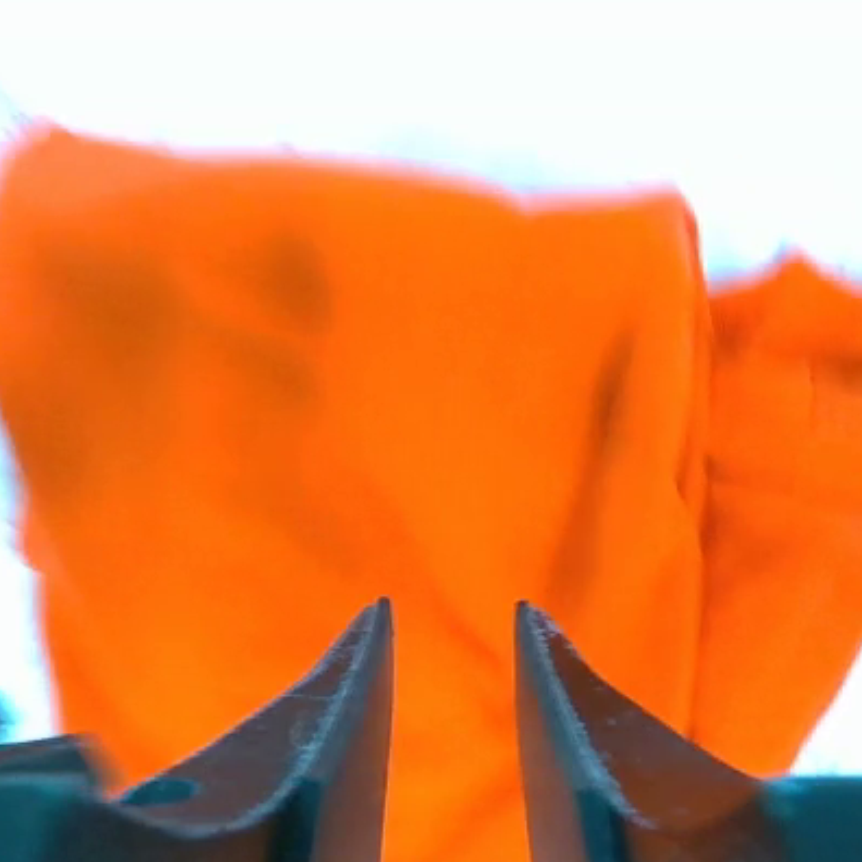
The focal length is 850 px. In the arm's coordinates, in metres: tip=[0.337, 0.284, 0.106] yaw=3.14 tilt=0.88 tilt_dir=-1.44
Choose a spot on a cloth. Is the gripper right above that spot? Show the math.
Cloth: pixel (301, 388)
Going straight down, the gripper lands at: (497, 591)
Error right in the image ~ -0.048 m
Error up in the image ~ 0.051 m
Image right, in the arm's axes = (cos(yaw), sin(yaw)) = (cos(3.14), sin(3.14)) = (-1.000, 0.002)
Image up, in the arm's axes = (-sin(yaw), cos(yaw)) = (-0.002, -1.000)
Move = error right * image right + error up * image up = -0.048 * (-1.000, 0.002) + 0.051 * (-0.002, -1.000) = (0.048, -0.051) m
New position = tip + move = (0.337, 0.284) + (0.048, -0.051) = (0.385, 0.233) m
Distance to move = sqrt(0.048**2 + (-0.051)**2) = 0.070 m
Lined up (within 0.02 m)? 0.070 >= 0.02, so no
